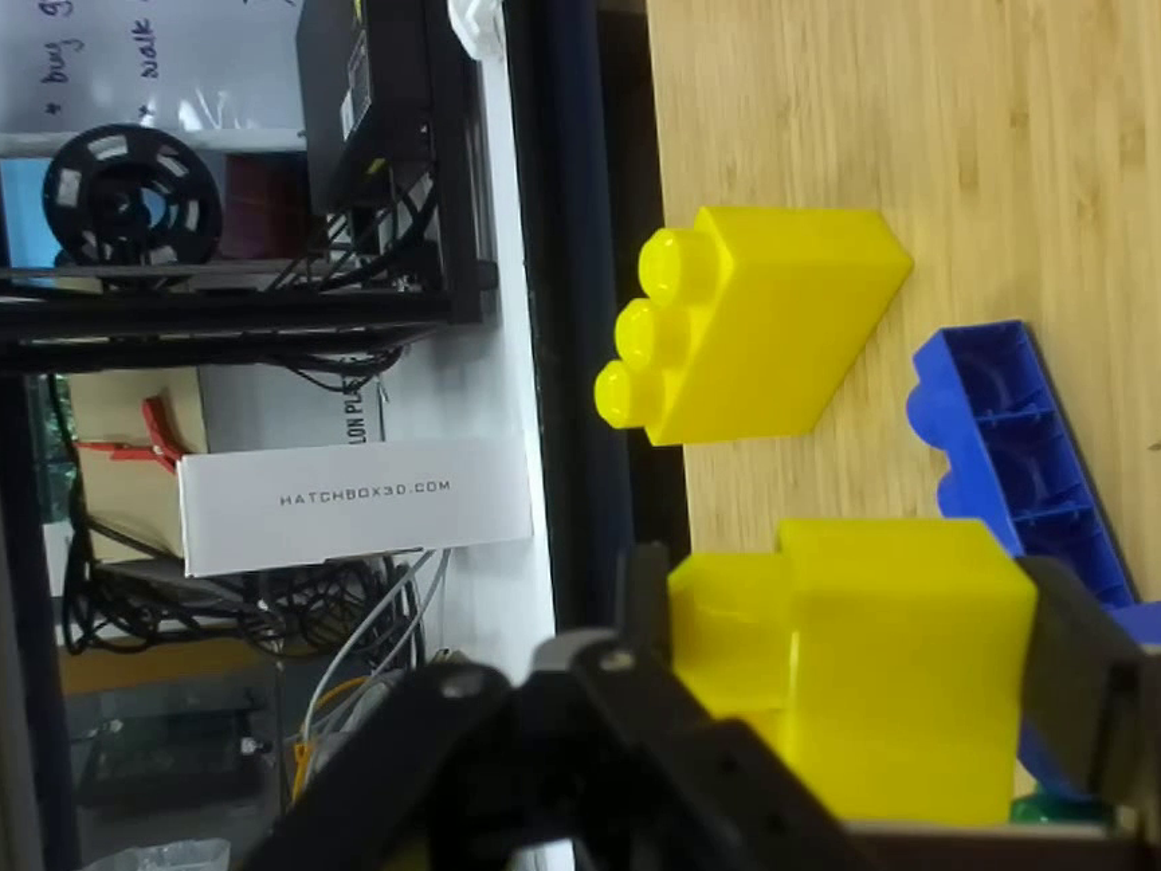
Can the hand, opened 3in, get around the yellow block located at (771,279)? No
